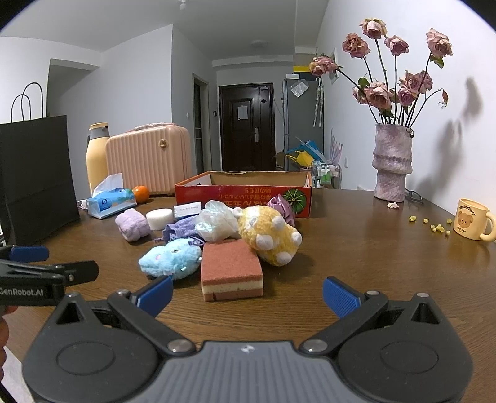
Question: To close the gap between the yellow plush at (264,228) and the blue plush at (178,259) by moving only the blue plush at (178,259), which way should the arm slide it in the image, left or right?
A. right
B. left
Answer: A

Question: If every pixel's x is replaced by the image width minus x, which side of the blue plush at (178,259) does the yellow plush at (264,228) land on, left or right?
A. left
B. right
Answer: A

